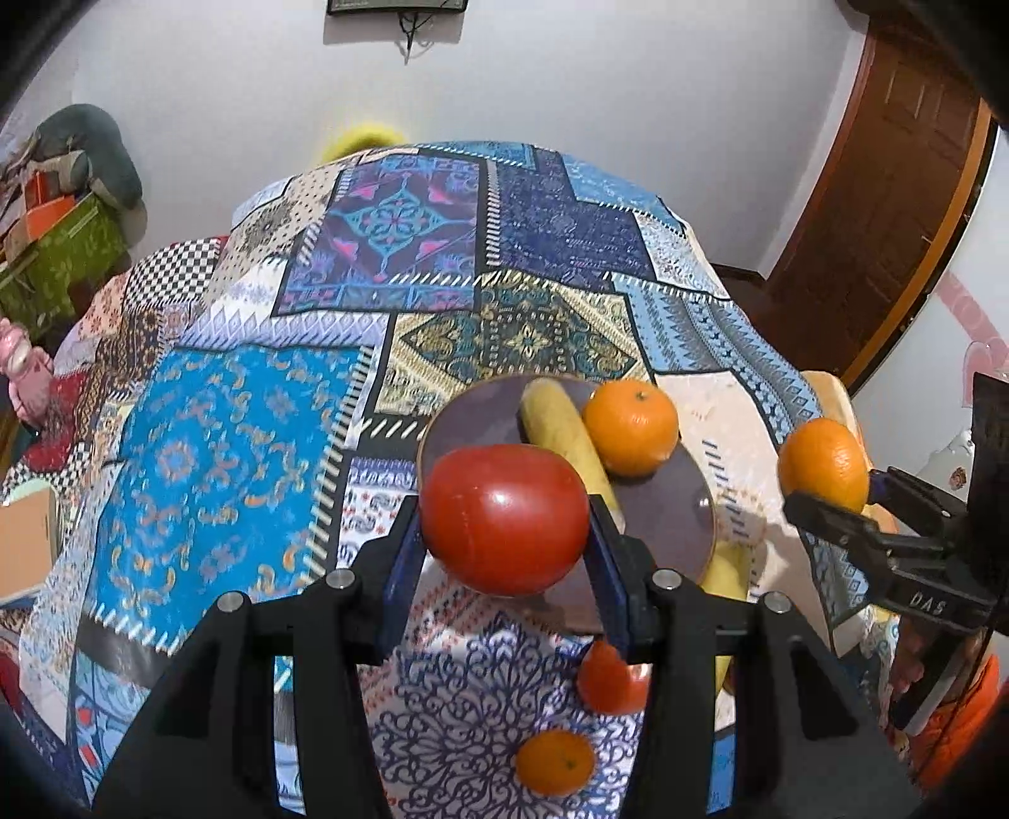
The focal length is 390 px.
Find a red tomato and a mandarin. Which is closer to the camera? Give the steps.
Red tomato: at (505, 517), depth ≈ 9.2 cm
Mandarin: at (631, 426), depth ≈ 22.9 cm
Compare the depths: 9.2 < 22.9
Answer: red tomato
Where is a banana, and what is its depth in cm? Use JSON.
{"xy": [562, 429], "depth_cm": 22.8}
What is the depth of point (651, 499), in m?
0.239
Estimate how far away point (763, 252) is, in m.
1.780
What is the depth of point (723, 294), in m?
0.453
